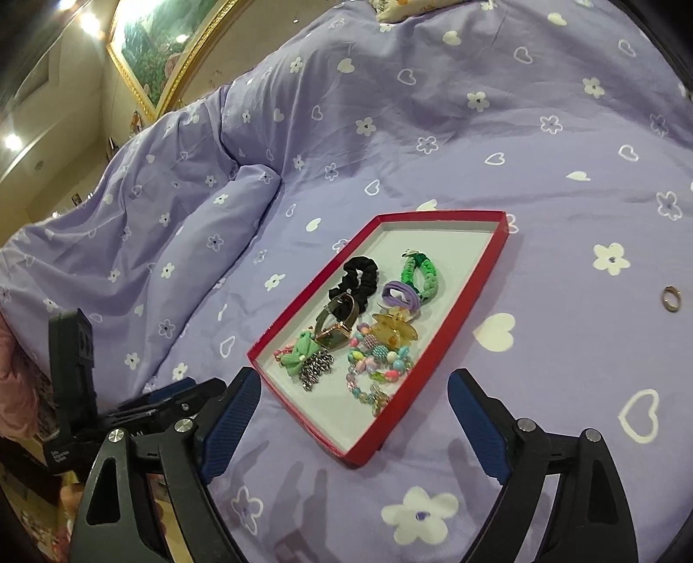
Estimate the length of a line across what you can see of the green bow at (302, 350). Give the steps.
True span ≈ 4.3 cm
Opposite edges: (286, 369), (312, 339)
Span in pixels = sqrt((312 - 286)^2 + (369 - 339)^2) = 40 px
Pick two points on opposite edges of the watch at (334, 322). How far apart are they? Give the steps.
True span ≈ 6.8 cm
Opposite edges: (326, 349), (345, 292)
Span in pixels = sqrt((345 - 326)^2 + (349 - 292)^2) = 60 px
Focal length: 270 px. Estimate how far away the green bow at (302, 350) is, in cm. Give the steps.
Distance from the camera = focal length * true span / span in pixels = 270 * 4.3 / 40 = 29.0 cm
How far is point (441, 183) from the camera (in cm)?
39.0
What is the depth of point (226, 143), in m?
0.724
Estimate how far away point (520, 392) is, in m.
0.147
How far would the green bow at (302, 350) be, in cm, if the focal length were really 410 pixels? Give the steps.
Distance from the camera = focal length * true span / span in pixels = 410 * 4.3 / 40 = 44.1 cm
